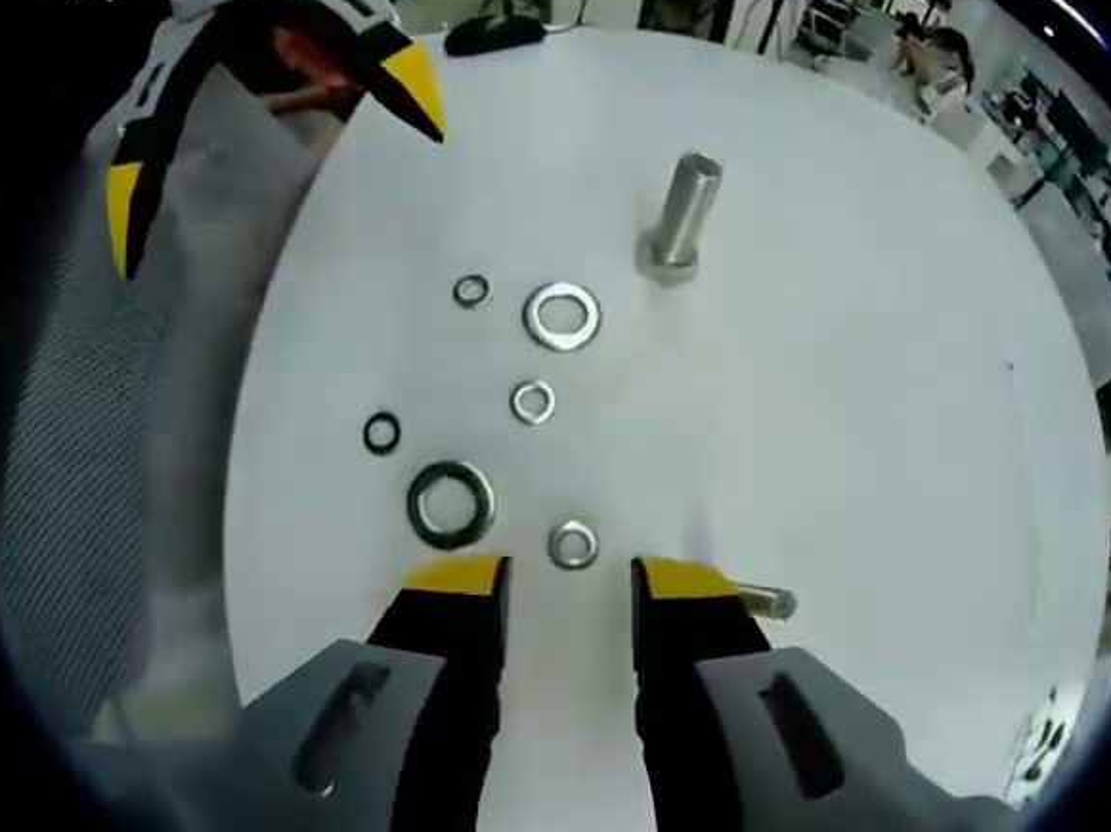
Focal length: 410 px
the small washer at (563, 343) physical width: 1.3 in
